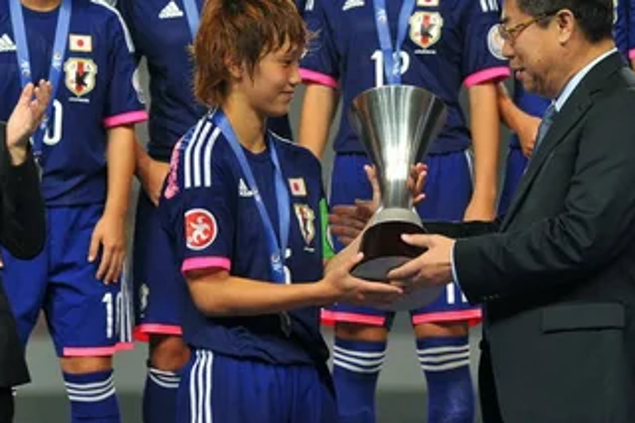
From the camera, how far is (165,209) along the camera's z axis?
8.55 metres

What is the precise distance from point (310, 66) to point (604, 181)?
13.4 feet

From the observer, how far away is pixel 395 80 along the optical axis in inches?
445

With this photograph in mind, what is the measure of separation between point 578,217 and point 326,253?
1470 mm

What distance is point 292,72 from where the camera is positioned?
8.46 metres

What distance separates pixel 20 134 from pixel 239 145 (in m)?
0.47

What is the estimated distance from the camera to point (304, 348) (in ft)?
27.6

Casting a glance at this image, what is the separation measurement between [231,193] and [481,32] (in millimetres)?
3177

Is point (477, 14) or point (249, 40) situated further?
point (477, 14)

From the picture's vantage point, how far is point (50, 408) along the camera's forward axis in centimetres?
2209

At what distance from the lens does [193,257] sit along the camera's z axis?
8.25m

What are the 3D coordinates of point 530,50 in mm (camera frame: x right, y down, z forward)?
(403, -304, 7792)

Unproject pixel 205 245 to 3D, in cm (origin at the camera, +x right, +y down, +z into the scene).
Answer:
(-22, 7, 826)

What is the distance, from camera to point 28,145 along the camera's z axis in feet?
27.3

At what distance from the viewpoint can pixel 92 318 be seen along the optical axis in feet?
36.5

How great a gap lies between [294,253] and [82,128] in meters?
2.90

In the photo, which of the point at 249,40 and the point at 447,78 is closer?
the point at 249,40

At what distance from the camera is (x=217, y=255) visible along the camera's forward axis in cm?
825

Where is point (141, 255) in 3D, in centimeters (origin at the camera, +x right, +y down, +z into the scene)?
(-49, 12, 1145)

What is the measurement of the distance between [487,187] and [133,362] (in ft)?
37.0

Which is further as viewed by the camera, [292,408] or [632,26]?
[632,26]
